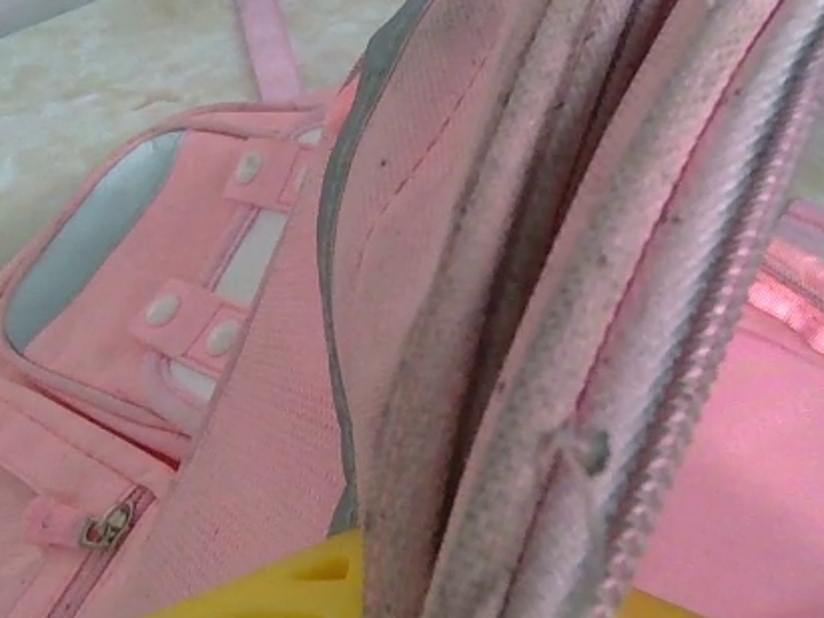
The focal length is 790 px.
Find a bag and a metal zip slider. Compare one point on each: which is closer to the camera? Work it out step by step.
Bag: at (524, 237), depth ≈ 6.9 cm
Metal zip slider: at (105, 530), depth ≈ 24.4 cm
Depths: 6.9 < 24.4
Answer: bag
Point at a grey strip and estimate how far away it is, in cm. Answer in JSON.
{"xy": [105, 217], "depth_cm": 31.9}
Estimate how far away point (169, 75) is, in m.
0.49
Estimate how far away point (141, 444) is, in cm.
26.3
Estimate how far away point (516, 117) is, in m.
0.07
